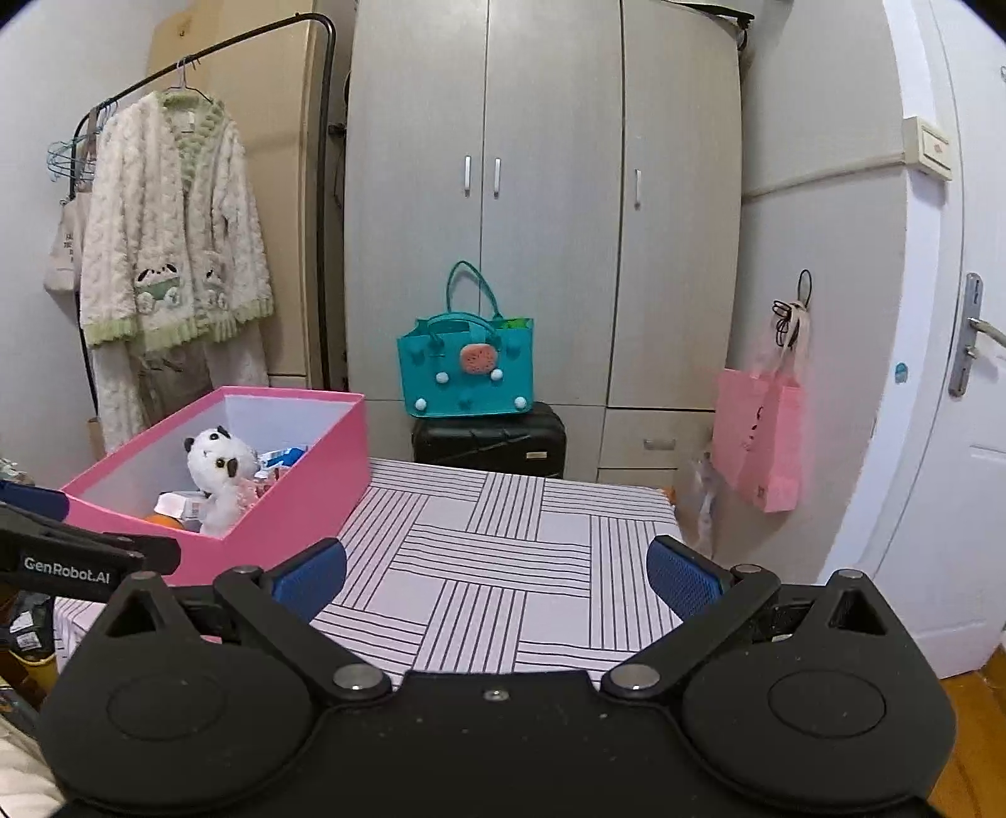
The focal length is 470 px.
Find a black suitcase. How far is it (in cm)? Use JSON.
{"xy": [511, 444], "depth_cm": 103.7}
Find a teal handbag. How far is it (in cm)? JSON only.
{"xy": [466, 365], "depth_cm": 98.8}
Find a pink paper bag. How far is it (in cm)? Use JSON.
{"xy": [759, 407], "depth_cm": 88.6}
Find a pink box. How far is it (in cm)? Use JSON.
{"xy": [113, 495], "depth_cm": 32.4}
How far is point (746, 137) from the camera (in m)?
0.975
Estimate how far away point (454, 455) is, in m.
1.041
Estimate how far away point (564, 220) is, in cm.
105.2
